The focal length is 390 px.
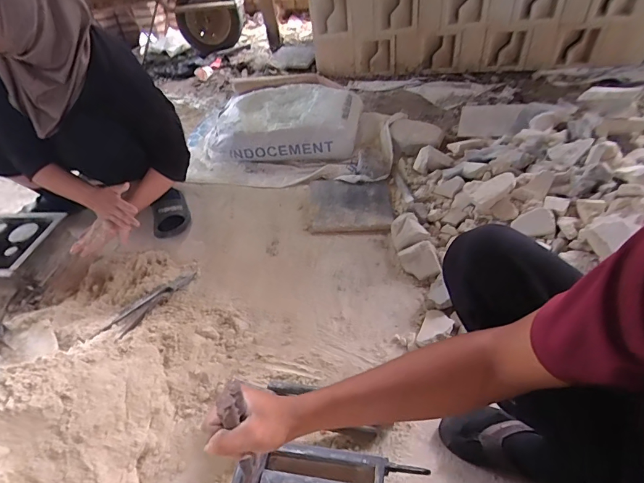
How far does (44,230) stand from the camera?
1029mm

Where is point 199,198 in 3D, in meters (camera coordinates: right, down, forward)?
(-0.413, -0.144, 1.298)

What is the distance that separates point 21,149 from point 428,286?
1.081 metres

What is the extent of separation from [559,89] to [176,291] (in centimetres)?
192.8

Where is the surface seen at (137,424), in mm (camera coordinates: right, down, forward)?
(-336, 334, 703)

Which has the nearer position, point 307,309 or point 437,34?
point 307,309

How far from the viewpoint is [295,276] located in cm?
104.2

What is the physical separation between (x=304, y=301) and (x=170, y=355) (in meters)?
0.333

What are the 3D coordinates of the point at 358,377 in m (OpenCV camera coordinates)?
(0.043, 0.163, 0.459)

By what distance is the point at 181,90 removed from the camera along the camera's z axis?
2.023 meters

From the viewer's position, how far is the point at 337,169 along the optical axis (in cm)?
135.4

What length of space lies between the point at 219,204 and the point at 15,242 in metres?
0.557

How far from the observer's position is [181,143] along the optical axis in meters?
1.151

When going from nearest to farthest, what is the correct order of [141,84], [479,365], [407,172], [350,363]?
[479,365]
[350,363]
[141,84]
[407,172]

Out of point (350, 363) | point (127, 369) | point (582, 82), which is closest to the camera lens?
point (127, 369)

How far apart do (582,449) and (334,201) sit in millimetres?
882

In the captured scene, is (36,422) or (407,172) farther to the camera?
(407,172)

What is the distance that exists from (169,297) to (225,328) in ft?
0.615

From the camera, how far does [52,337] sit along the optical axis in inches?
32.16

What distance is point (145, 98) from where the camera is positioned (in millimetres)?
1041

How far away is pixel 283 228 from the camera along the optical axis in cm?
118.3

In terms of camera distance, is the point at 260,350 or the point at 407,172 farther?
the point at 407,172

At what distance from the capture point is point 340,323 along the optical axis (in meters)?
0.923
